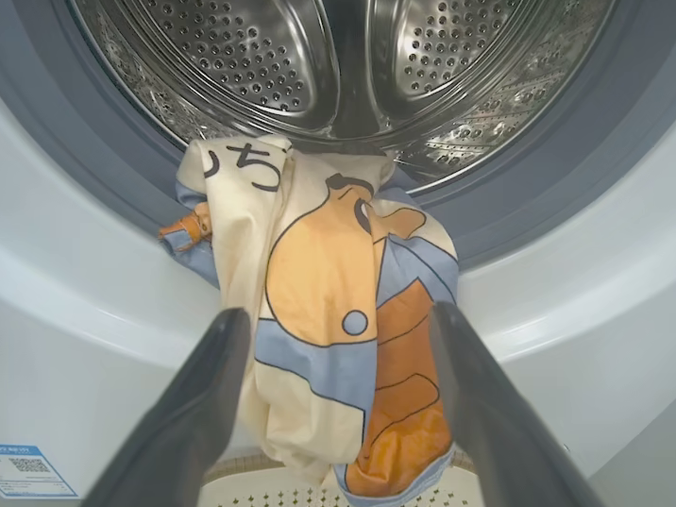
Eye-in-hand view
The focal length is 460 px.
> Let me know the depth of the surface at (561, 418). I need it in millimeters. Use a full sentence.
The camera is separated from the surface at (561, 418) by 368 millimeters.
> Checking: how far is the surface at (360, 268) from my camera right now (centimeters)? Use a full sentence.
From where the picture was taken, the surface at (360, 268) is about 24.1 centimeters away.
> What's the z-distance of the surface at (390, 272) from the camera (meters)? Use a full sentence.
The surface at (390, 272) is at a depth of 0.248 meters.
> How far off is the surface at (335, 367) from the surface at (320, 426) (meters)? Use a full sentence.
The straight-line distance between the surface at (320, 426) and the surface at (335, 367) is 0.032 meters.
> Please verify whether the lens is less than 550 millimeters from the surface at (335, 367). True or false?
true
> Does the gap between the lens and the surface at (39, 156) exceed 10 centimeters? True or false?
true
